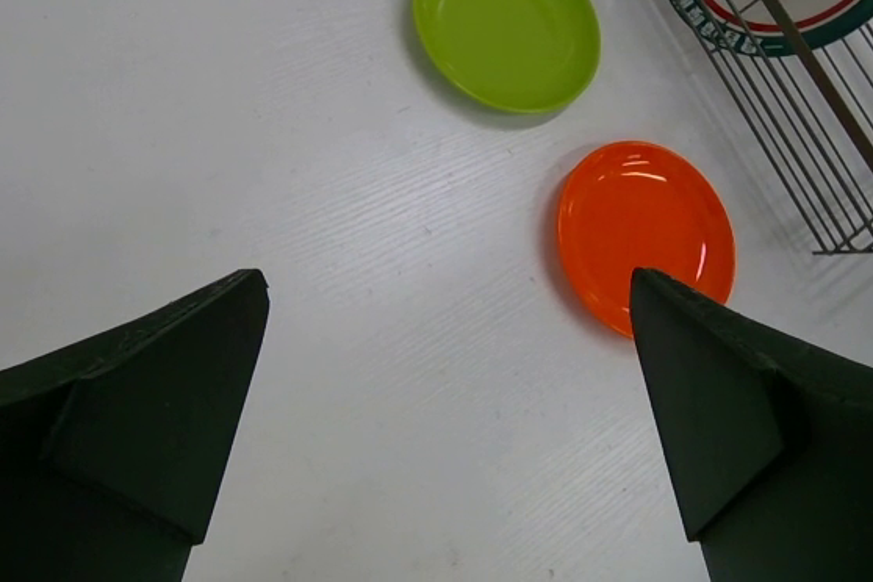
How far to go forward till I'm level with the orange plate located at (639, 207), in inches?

about 8.4in

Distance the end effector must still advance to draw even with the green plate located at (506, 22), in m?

about 0.326m

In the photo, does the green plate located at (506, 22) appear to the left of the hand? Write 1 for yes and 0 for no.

0

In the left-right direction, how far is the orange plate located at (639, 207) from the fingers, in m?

right 0.135m

